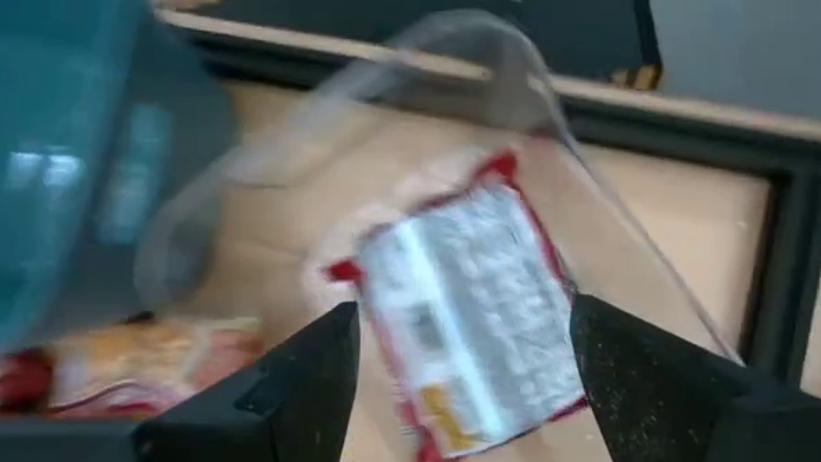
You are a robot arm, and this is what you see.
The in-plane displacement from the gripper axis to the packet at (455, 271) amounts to 7 millimeters right and 34 millimeters down.
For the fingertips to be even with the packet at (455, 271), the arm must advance 114 millimeters.
